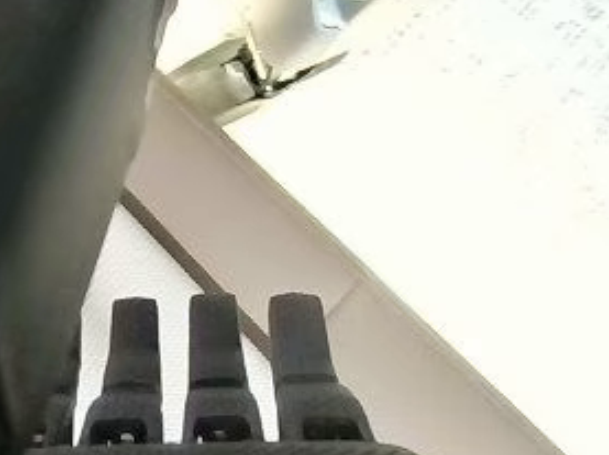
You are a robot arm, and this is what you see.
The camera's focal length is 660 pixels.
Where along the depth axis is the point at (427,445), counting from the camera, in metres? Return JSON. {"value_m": 0.603}
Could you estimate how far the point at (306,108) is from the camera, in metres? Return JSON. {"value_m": 0.640}
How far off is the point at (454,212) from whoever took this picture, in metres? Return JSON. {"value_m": 0.675}
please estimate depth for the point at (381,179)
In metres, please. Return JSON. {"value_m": 0.661}
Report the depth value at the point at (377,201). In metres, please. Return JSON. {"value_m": 0.666}
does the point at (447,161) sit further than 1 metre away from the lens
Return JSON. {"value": false}
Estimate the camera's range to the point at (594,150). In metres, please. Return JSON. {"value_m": 0.674}
